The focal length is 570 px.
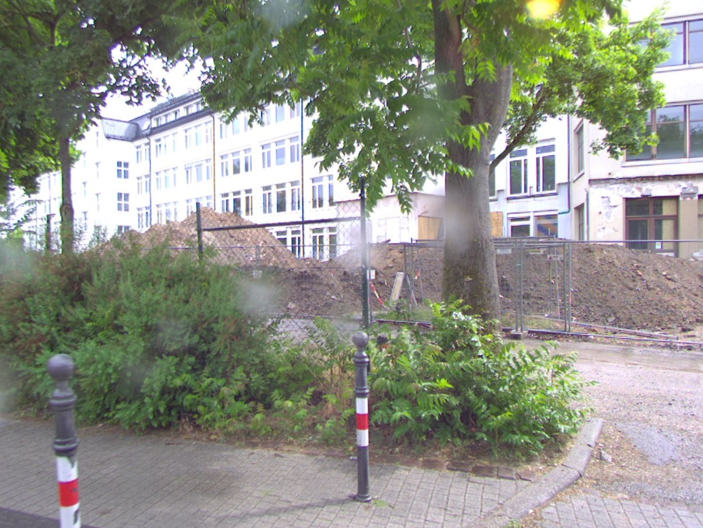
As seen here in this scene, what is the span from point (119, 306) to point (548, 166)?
42.2 m

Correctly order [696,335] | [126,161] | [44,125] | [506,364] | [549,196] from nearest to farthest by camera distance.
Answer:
1. [44,125]
2. [506,364]
3. [696,335]
4. [549,196]
5. [126,161]

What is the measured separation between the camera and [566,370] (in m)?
8.80

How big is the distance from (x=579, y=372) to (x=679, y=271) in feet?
39.7

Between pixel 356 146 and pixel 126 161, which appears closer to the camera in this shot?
pixel 356 146

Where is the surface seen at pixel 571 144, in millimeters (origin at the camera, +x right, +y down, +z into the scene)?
(12564, -6674, 35026)

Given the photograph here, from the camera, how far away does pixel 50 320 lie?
5.44 m

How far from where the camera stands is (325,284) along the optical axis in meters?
17.3

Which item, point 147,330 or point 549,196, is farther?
point 549,196

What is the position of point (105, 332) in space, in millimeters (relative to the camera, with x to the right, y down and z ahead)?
(-2525, 680, 5566)

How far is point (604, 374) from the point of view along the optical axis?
28.0ft

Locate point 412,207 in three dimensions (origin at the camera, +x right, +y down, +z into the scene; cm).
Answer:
(47, -42, 458)

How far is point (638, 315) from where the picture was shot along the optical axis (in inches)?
612

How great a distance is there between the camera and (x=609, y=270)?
1703cm

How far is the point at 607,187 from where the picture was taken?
2918cm

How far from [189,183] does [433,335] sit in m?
60.3

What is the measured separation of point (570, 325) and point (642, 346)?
60.1 inches

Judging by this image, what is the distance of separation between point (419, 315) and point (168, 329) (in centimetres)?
234

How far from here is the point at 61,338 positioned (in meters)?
5.29

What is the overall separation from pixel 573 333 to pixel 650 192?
19.5m

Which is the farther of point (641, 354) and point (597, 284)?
point (597, 284)

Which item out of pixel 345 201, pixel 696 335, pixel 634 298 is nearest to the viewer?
pixel 696 335

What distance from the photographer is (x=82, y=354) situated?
5126 mm
